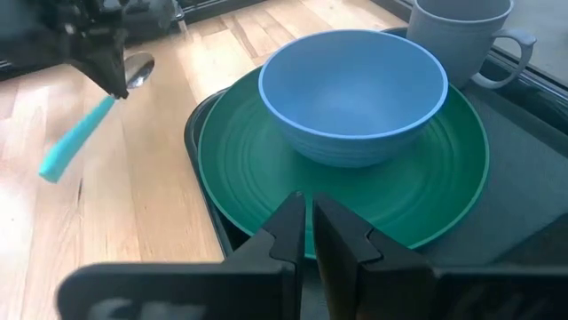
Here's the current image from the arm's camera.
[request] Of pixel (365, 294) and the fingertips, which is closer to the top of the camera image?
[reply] the fingertips
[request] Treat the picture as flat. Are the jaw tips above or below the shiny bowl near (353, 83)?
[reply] below
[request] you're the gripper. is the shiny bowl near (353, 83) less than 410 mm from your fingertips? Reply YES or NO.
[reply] YES
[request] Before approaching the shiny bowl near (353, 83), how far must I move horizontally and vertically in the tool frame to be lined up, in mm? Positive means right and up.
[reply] [60, 25]
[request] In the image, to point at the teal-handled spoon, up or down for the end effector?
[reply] up
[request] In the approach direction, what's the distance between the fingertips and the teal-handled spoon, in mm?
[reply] 280
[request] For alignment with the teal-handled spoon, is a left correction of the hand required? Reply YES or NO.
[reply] YES
